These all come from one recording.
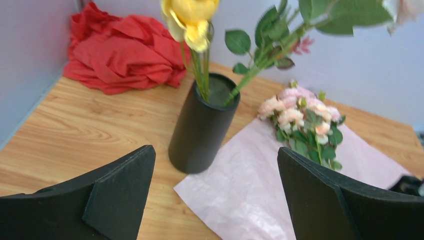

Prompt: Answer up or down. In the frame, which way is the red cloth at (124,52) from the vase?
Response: Up.

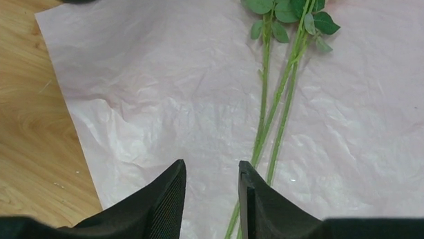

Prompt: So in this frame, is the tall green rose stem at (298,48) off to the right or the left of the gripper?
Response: Right.

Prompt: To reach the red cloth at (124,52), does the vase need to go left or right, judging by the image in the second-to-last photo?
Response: Left.

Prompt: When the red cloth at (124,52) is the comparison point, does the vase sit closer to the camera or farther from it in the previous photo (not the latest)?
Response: Closer.

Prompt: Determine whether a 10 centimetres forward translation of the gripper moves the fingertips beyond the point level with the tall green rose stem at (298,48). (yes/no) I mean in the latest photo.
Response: No.

